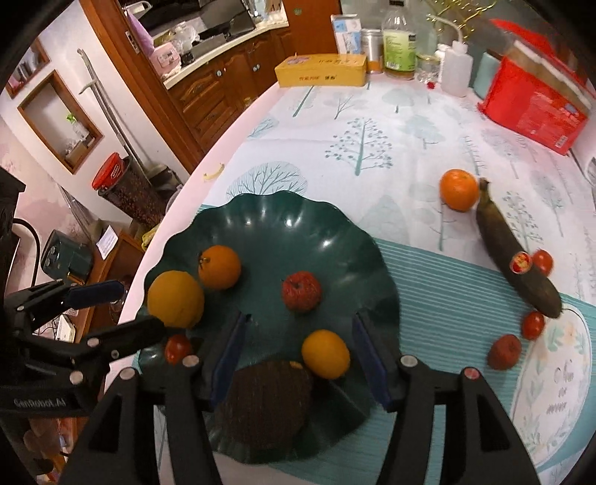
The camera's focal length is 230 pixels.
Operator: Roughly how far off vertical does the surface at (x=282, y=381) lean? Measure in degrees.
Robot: About 56°.
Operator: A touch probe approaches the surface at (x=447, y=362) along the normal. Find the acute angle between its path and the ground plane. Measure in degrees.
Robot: About 90°.
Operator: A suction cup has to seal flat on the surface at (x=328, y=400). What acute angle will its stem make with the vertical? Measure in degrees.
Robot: About 18°.
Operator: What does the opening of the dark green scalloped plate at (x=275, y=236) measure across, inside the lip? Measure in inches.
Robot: About 8.6 inches.
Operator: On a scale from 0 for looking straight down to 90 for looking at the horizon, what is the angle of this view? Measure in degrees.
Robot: About 31°.
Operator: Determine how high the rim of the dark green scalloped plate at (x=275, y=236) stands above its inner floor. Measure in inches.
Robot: About 0.8 inches.
